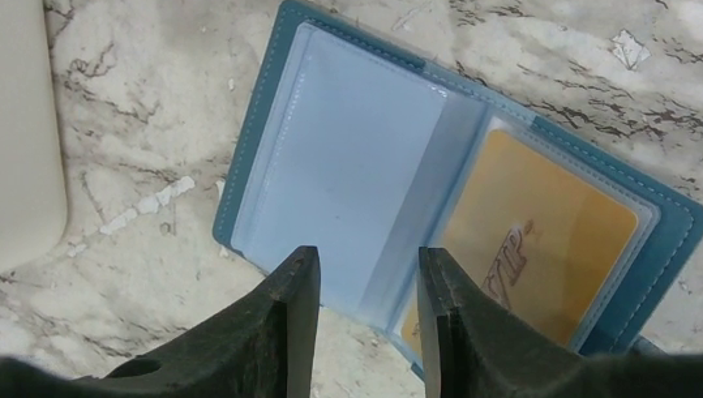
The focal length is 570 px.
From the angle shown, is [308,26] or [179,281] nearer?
[308,26]

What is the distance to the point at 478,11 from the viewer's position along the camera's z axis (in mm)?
178

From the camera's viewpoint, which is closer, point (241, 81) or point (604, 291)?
point (604, 291)

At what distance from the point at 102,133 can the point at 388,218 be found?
140mm

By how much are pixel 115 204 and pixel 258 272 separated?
78mm

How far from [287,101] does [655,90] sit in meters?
0.122

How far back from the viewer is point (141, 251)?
0.266 metres

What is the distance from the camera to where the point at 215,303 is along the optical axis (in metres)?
0.256

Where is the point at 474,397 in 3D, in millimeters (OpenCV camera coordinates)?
(13, 21, 61)

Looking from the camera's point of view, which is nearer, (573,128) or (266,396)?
(266,396)

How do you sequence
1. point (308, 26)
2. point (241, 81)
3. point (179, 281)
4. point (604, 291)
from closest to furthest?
point (604, 291) < point (308, 26) < point (241, 81) < point (179, 281)

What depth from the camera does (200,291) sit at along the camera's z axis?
0.258 metres

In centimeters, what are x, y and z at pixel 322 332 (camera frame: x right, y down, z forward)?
(-1.1, 5.5, 23.6)

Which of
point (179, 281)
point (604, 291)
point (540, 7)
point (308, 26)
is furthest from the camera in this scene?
point (179, 281)

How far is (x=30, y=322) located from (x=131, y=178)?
0.118 meters

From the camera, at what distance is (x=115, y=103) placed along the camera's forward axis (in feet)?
0.817

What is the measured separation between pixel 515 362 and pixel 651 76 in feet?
0.416

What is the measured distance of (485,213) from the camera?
0.586 ft

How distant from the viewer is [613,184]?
146mm

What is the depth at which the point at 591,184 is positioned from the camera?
149 mm

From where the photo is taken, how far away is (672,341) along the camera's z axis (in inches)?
6.98

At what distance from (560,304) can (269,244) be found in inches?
4.36

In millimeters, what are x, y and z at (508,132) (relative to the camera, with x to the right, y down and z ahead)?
(49, -21, 173)
